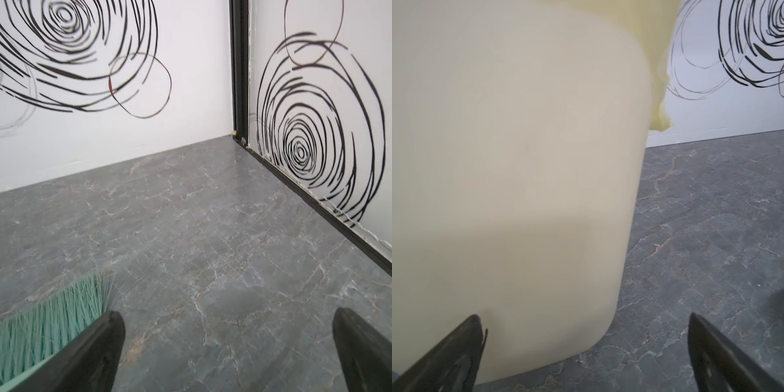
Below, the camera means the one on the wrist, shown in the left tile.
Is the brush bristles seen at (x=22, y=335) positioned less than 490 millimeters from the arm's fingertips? Yes.
